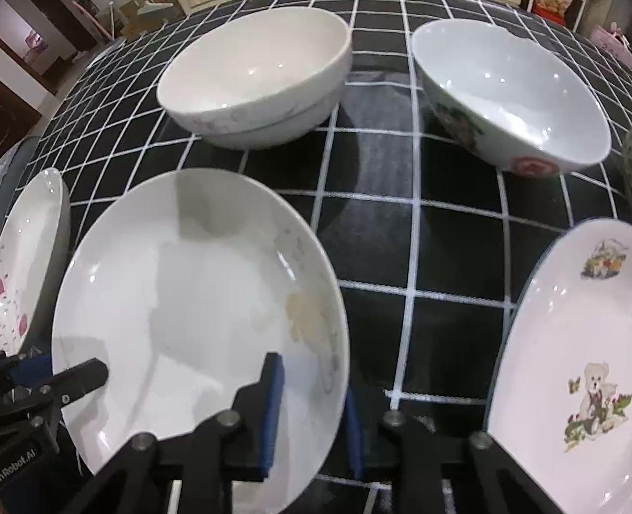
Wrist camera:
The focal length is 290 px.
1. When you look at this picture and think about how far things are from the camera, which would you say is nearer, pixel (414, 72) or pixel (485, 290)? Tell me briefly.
Pixel (485, 290) is closer.
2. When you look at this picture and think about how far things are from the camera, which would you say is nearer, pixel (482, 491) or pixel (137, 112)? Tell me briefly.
Pixel (482, 491) is closer.
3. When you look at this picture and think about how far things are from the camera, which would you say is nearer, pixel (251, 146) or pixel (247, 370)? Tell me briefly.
Pixel (247, 370) is closer.
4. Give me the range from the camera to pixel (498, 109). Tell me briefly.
It's roughly 5.5 in from the lens.
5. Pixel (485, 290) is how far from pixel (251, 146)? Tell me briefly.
The distance is about 5.5 in.
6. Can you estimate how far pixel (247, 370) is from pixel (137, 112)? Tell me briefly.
My estimate is 10.4 in.
